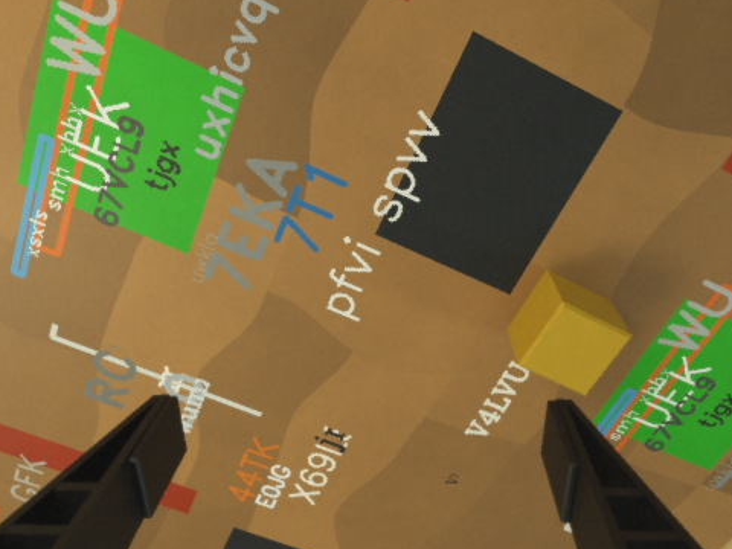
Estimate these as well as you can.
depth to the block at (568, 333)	9.0 inches
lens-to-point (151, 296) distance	10.8 inches
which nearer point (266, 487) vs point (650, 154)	point (650, 154)
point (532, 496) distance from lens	12.1 inches
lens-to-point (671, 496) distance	11.9 inches
